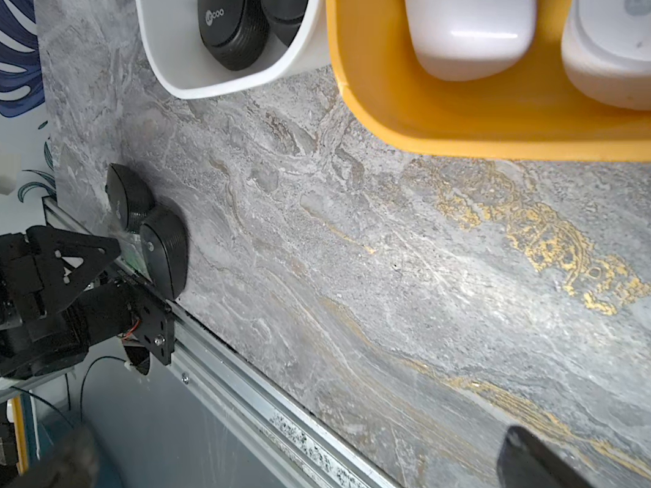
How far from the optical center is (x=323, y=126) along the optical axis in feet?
0.890

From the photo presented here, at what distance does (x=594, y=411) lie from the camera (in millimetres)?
212

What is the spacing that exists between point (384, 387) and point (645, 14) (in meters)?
0.234

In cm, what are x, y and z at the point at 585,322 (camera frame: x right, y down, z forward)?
(12.3, 3.4, 20.5)

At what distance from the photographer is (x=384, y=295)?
274mm

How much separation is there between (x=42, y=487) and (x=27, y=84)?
71.8 cm

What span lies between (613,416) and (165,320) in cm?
40.2

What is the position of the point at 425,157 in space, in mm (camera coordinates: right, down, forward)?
(56, -47, 234)

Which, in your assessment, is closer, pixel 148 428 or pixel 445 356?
pixel 445 356

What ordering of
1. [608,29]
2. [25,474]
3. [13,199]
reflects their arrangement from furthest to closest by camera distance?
[13,199] > [608,29] > [25,474]

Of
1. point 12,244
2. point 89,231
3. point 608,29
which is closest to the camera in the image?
point 608,29

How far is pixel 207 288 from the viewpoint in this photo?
1.325 ft

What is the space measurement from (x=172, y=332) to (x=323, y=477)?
22.3 centimetres

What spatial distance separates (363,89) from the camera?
0.170 m

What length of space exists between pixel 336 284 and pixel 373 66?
0.156 m

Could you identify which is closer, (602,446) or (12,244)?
(602,446)

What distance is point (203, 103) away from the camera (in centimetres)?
34.1

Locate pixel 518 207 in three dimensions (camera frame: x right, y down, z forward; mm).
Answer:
(96, -18, 210)

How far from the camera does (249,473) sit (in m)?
0.433

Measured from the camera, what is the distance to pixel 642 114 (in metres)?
0.161

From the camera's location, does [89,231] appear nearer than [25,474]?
No

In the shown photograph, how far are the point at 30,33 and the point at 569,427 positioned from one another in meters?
0.774

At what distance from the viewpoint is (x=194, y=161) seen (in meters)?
0.368
